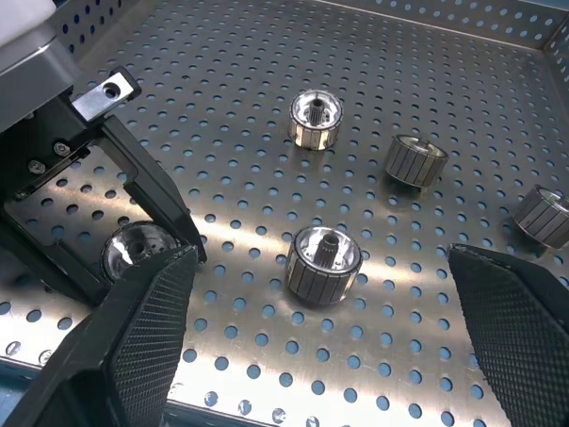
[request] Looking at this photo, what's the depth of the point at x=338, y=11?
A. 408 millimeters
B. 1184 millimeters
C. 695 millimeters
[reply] A. 408 millimeters
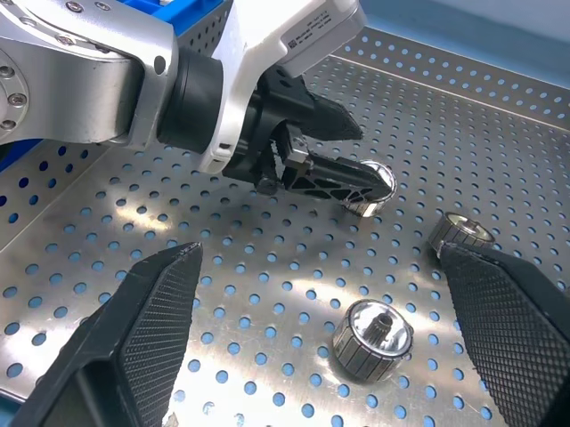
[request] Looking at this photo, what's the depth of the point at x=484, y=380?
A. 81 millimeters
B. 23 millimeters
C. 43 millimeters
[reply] A. 81 millimeters
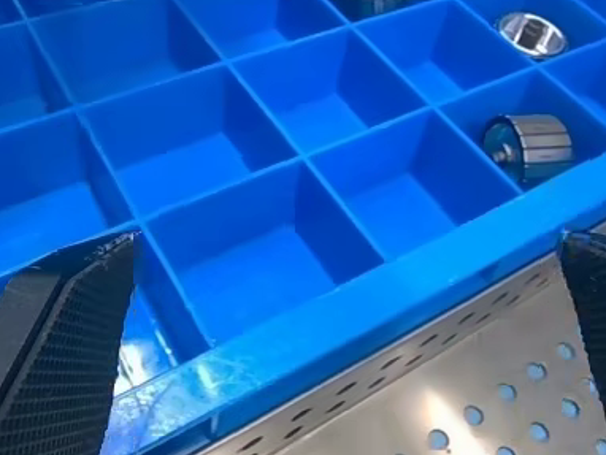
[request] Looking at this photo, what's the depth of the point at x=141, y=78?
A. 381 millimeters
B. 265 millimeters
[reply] B. 265 millimeters
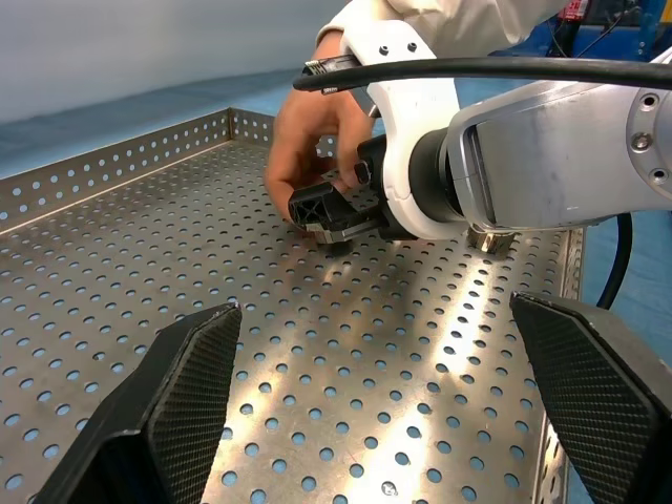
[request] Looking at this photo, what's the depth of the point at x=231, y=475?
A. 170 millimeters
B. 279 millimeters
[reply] A. 170 millimeters
